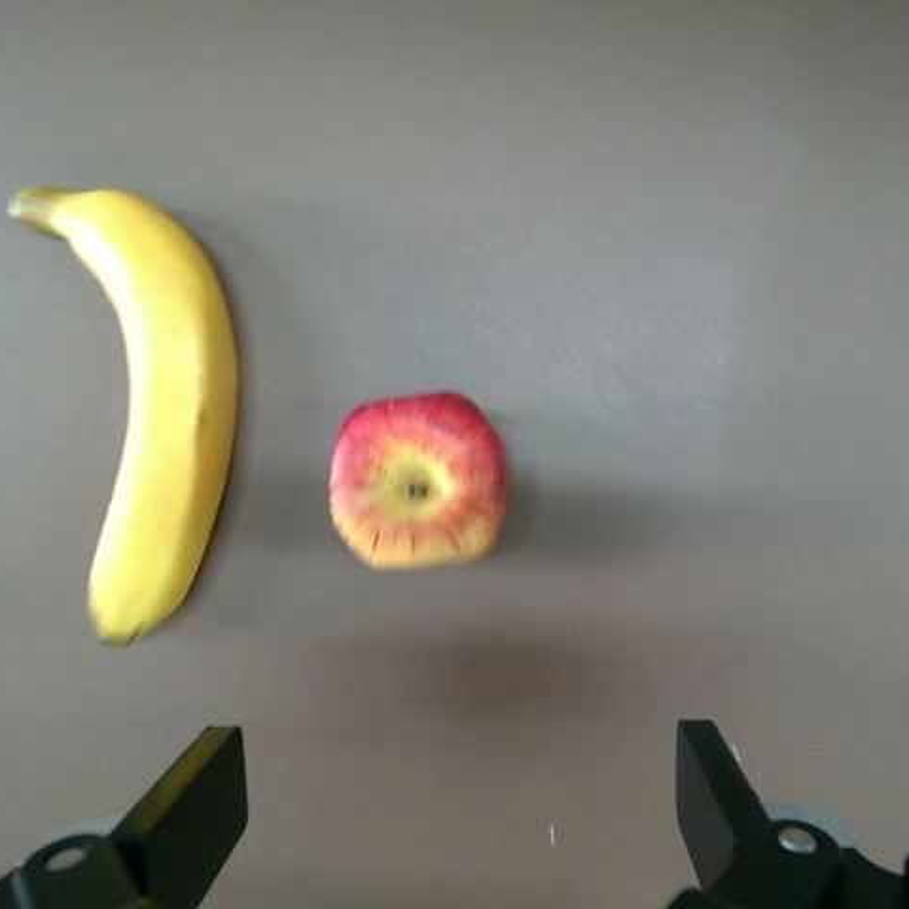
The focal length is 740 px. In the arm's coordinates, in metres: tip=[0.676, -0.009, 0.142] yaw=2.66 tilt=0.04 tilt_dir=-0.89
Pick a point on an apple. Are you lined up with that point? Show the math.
Apple: pixel (419, 478)
Going straight down, the gripper lands at: (499, 581)
Error right in the image ~ -0.024 m
Error up in the image ~ 0.050 m
Image right, in the arm's axes = (cos(yaw), sin(yaw)) = (cos(2.66), sin(2.66)) = (-0.886, 0.463)
Image up, in the arm's axes = (-sin(yaw), cos(yaw)) = (-0.463, -0.886)
Move = error right * image right + error up * image up = -0.024 * (-0.886, 0.463) + 0.050 * (-0.463, -0.886) = (-0.002, -0.055) m
Goal = tip + move = (0.676, -0.009) + (-0.002, -0.055) = (0.674, -0.064) m
Distance to move = sqrt((-0.002)**2 + (-0.055)**2) = 0.055 m
Lined up (within 0.02 m)? 0.055 >= 0.02, so no
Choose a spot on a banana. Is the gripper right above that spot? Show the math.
Banana: pixel (154, 273)
Going straight down, the gripper lands at: (499, 581)
Error right in the image ~ -0.129 m
Error up in the image ~ 0.128 m
Image right, in the arm's axes = (cos(yaw), sin(yaw)) = (cos(2.66), sin(2.66)) = (-0.886, 0.463)
Image up, in the arm's axes = (-sin(yaw), cos(yaw)) = (-0.463, -0.886)
Move = error right * image right + error up * image up = -0.129 * (-0.886, 0.463) + 0.128 * (-0.463, -0.886) = (0.055, -0.173) m
Goal = tip + move = (0.676, -0.009) + (0.055, -0.173) = (0.731, -0.182) m
Distance to move = sqrt(0.055**2 + (-0.173)**2) = 0.182 m
Lined up (within 0.02 m)? 0.182 >= 0.02, so no
